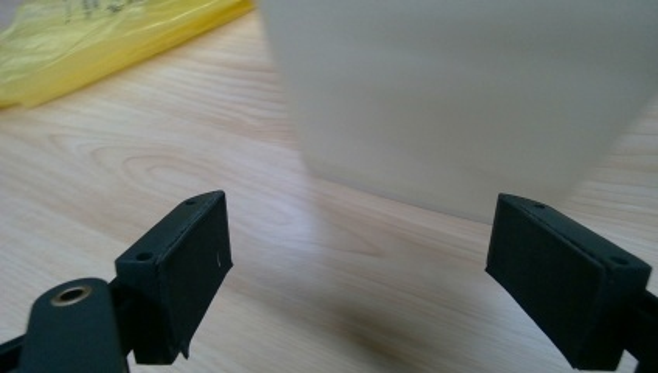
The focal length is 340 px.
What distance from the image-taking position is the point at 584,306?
0.226ft

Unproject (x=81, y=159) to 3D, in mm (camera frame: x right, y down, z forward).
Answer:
(-167, -18, 227)

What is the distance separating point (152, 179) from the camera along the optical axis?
0.21 m

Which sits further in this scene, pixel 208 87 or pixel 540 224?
pixel 208 87

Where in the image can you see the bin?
[467,94]

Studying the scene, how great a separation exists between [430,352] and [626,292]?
0.281ft

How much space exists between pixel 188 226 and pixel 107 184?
0.17 m

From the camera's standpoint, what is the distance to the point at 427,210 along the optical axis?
0.17 metres

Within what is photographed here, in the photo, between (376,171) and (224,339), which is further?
(376,171)

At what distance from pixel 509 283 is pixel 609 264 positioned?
3.0 cm

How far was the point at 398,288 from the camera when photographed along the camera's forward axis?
152 millimetres

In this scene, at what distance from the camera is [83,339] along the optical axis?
2.01 inches

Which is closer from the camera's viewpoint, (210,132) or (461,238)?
(461,238)

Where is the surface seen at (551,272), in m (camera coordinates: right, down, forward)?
(0.051, 0.020, 0.077)

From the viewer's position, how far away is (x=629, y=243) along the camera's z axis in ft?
0.50

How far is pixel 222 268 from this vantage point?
99mm

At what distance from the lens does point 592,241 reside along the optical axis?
72mm

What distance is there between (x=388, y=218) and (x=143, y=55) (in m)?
0.26
